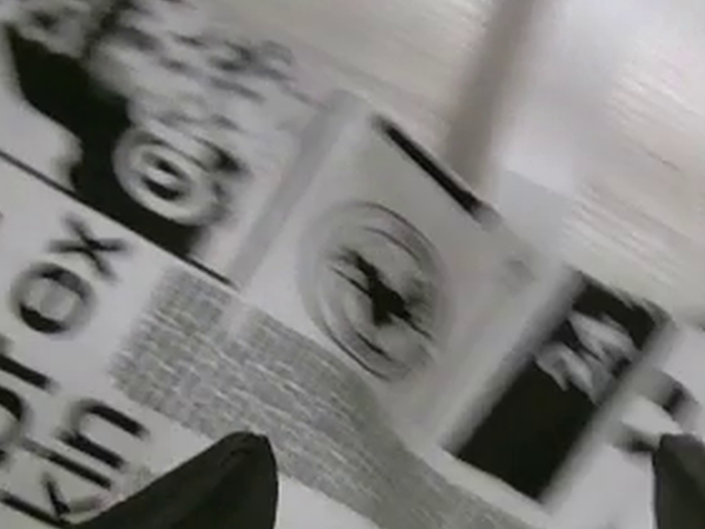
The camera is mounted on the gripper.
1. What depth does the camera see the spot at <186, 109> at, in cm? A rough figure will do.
26 cm, roughly.
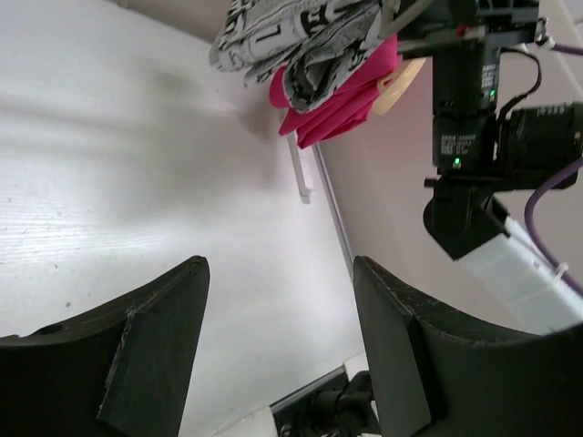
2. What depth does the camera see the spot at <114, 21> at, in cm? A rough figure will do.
59 cm, roughly.
